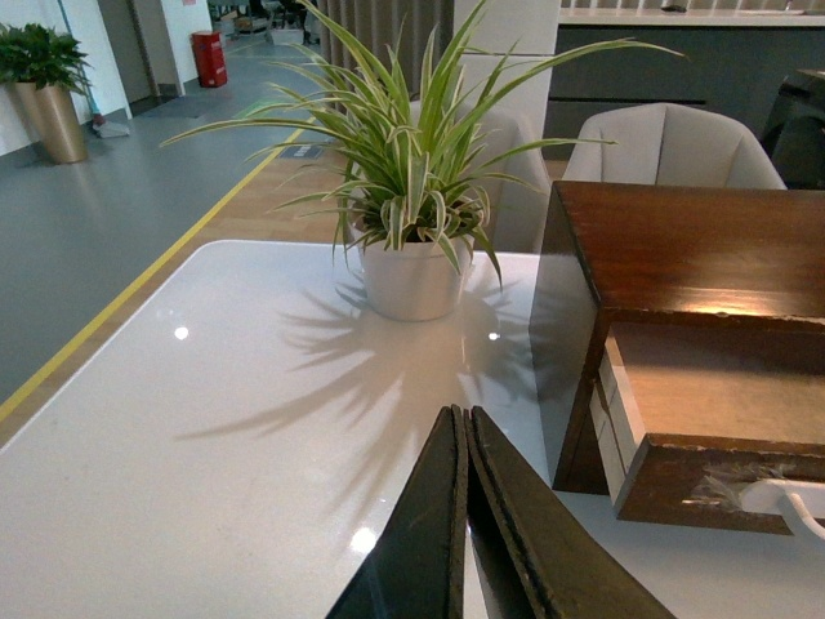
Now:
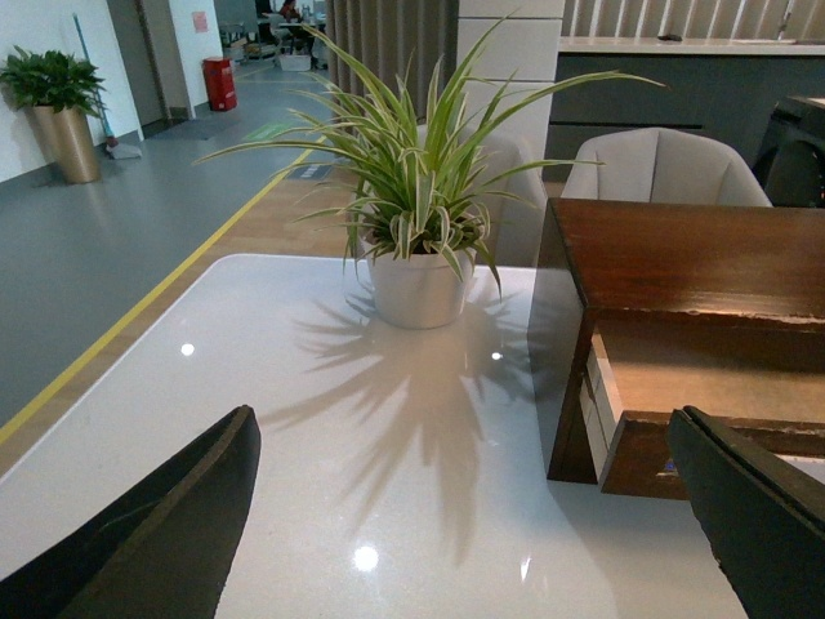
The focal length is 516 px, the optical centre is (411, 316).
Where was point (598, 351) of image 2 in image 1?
[613, 357]
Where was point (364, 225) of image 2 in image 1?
[353, 210]
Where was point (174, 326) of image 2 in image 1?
[153, 319]
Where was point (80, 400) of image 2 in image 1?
[48, 403]
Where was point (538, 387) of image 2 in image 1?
[541, 385]
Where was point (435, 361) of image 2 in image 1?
[430, 357]
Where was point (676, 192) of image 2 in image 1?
[683, 172]
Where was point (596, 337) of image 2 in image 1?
[610, 341]
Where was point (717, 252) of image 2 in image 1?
[741, 242]
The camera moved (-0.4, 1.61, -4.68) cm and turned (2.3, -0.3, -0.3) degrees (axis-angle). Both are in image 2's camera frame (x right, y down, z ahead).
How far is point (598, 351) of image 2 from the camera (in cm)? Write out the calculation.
Match in image 1: (613, 357)
Lens distortion: small
Without the rotation = (613, 357) rotated by (-2.3, 0.3, 0.3) degrees = (617, 379)
Parallax in y = 379 − 351 = 28 px
Pixels from centre = 379 − 316 = 63 px
Depth = (focal length × move down − pixels from centre × move ahead) ÷ parallax = (516 × 1.61 − 63 × (-4.68)) ÷ 28 = (830.76 − (-294.84)) ÷ 28 = 1125.6 ÷ 28 = 40.2 cm
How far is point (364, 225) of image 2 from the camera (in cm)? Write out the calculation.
Match in image 1: (353, 210)
Lens distortion: small
Without the rotation = (353, 210) rotated by (-2.3, 0.3, 0.3) degrees = (357, 231)
Parallax in x = 357 − 364 = -7 px, too small to triangulate
Depth ≈ 69.9 cm
